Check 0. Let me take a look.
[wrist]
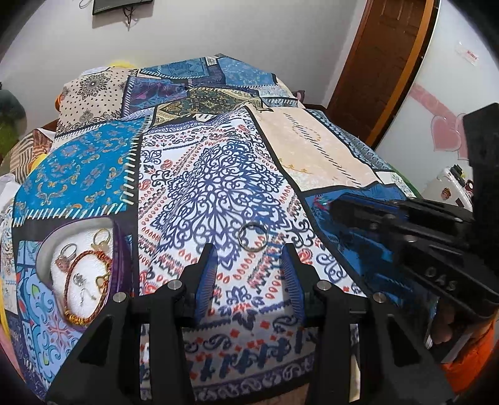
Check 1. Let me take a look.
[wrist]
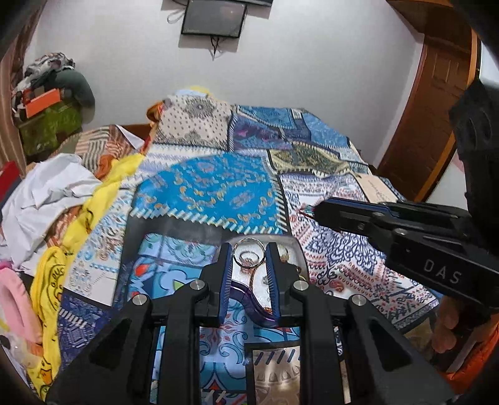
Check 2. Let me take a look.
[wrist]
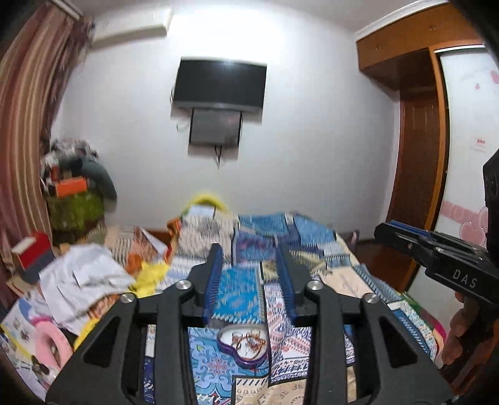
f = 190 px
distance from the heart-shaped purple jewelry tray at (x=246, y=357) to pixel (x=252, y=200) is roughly 146.9 centimetres
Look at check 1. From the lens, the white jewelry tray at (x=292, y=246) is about 21.2 centimetres away.
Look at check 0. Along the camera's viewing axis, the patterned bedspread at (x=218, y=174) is 16.5 centimetres out.
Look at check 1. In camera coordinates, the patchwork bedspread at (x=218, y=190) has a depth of 29.1 centimetres.
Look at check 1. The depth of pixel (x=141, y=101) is 113.3 centimetres.
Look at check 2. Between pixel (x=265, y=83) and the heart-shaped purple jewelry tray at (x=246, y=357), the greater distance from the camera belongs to pixel (x=265, y=83).
